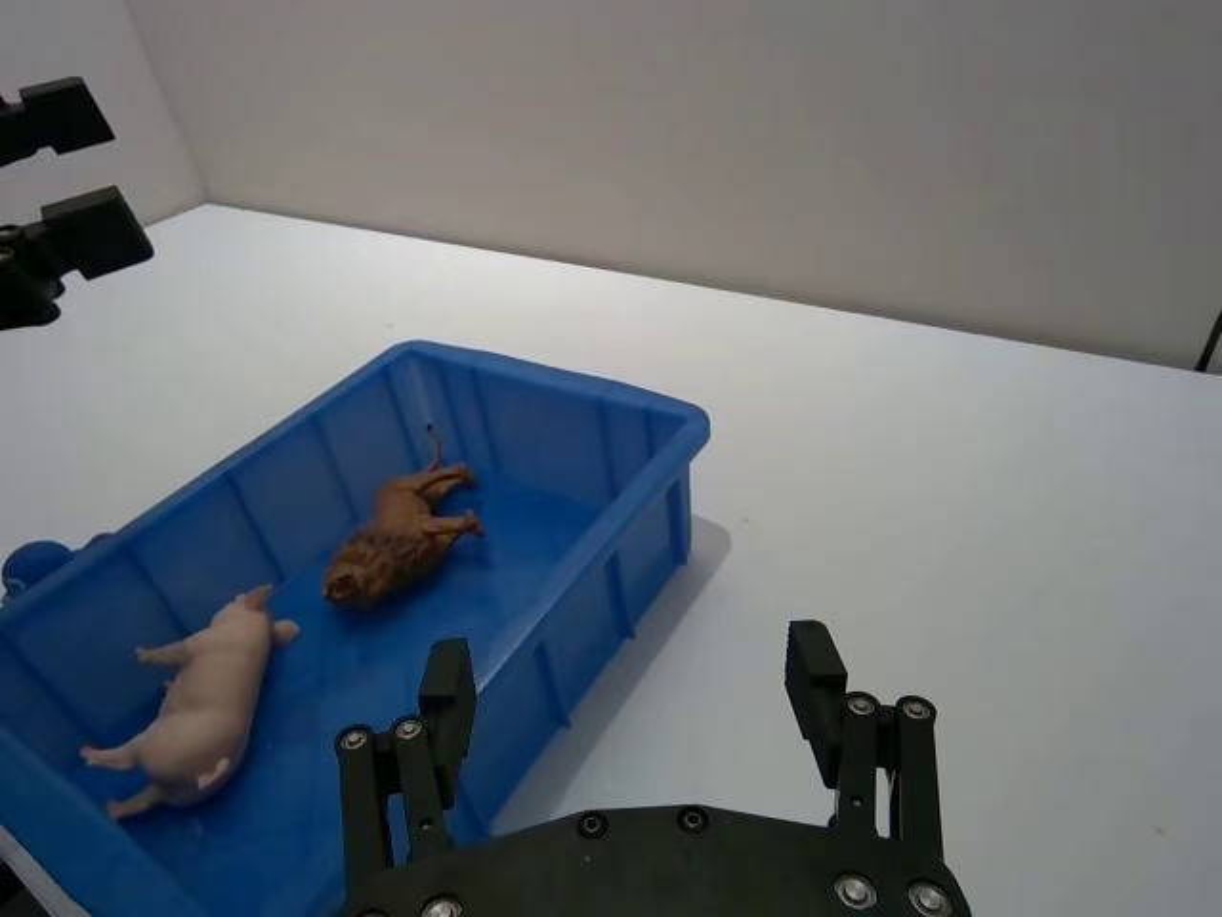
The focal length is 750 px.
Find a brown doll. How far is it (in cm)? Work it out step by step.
Position in the image: (398, 539)
Edges: (374, 508), (430, 569)
Size in the image = sqrt((430 - 374)^2 + (569 - 508)^2) = 83 px
Real size: about 3.9 cm
Depth = focal length * real size / size in the image = 750 * 3.9 / 83 = 35.2 cm
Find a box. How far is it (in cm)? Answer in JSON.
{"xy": [573, 394], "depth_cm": 33.5}
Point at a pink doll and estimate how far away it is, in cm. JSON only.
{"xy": [201, 692], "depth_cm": 27.0}
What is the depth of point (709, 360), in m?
0.475
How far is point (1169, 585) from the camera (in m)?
0.300
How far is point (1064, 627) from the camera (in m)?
0.291
